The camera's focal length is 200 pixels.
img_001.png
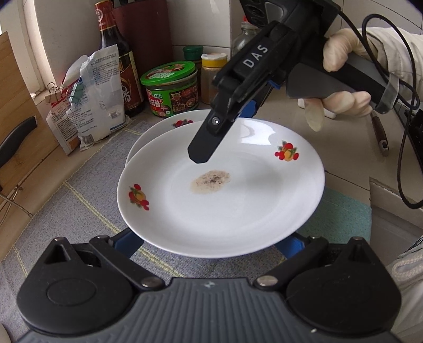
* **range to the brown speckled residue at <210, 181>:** 0.18 m.
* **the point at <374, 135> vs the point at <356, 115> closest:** The point at <356, 115>.
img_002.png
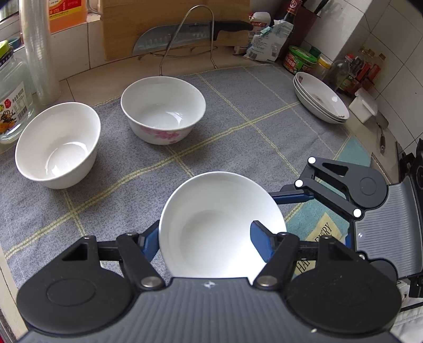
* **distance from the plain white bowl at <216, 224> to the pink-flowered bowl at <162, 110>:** 0.19 m.
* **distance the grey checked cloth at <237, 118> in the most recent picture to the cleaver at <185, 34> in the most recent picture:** 0.19 m.
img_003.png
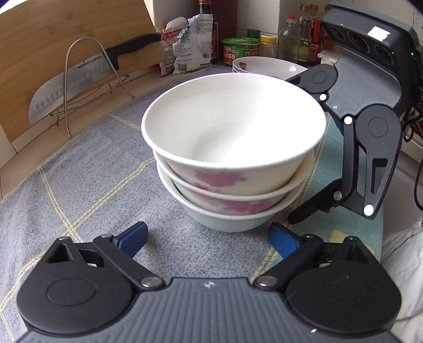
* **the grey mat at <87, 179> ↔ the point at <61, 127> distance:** 0.20 m.
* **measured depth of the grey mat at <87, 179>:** 0.19 m.
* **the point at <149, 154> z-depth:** 0.22 m.
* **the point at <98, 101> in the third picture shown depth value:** 0.35 m.
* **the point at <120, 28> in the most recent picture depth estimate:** 0.28 m.
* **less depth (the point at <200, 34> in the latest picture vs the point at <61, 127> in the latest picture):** The point at <61, 127> in the latest picture.
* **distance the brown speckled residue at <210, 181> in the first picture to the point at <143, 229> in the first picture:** 0.08 m.
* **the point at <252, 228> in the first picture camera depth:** 0.14 m.
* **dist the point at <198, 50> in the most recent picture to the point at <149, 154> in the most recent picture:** 0.35 m.
